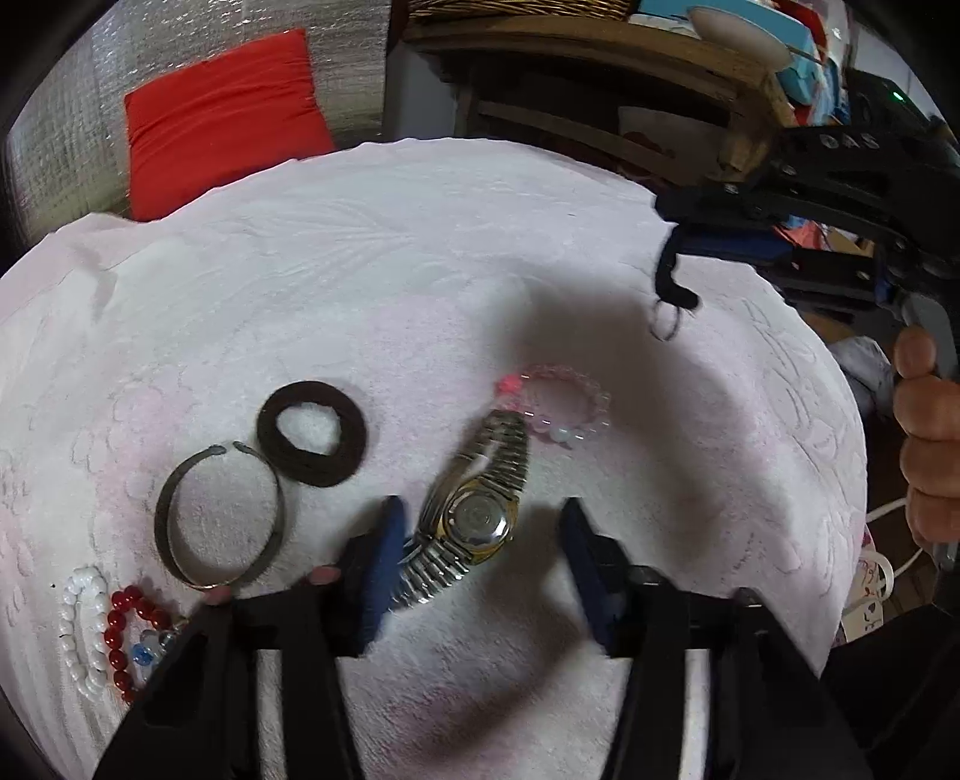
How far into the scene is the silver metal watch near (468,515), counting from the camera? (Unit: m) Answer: 0.120
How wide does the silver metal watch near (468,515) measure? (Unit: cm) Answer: 3.2
